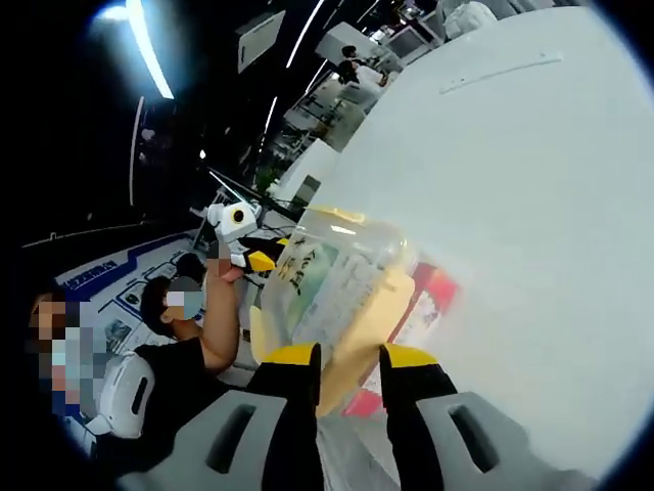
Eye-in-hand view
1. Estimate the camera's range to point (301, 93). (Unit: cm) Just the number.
419.5
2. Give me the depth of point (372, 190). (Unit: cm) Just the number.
50.8
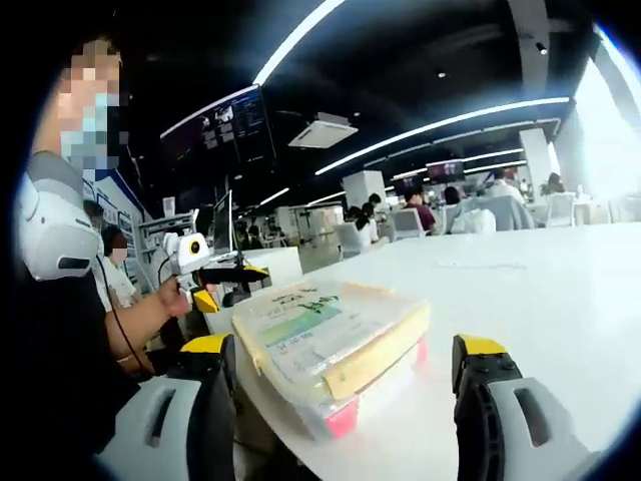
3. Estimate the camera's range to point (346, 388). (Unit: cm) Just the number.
12.3
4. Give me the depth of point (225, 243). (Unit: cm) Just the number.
77.1
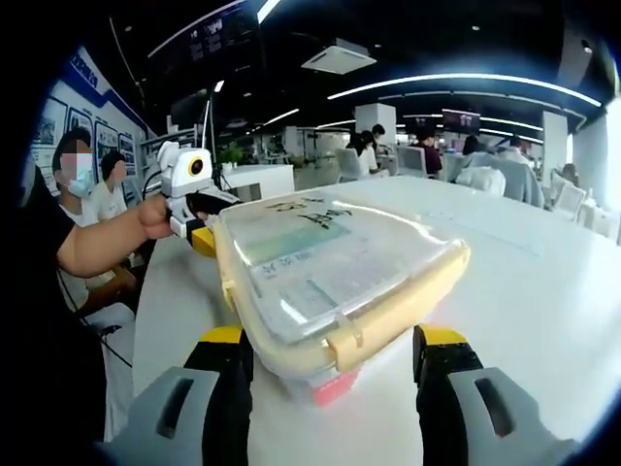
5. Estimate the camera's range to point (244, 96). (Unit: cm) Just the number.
411.7
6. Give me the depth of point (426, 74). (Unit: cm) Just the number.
285.9
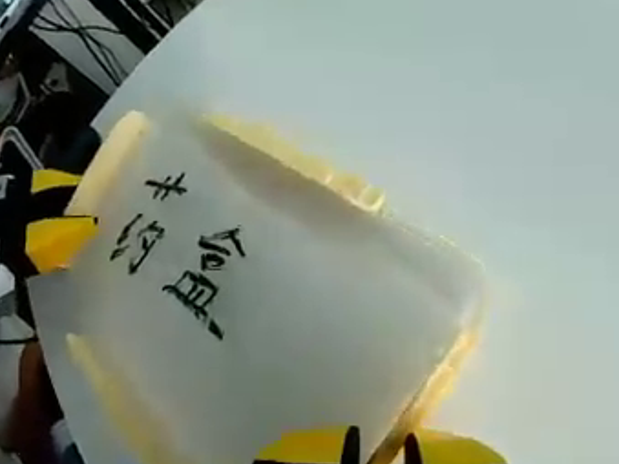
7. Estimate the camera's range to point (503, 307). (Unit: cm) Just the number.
13.3
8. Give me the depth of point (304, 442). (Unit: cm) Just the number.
9.4
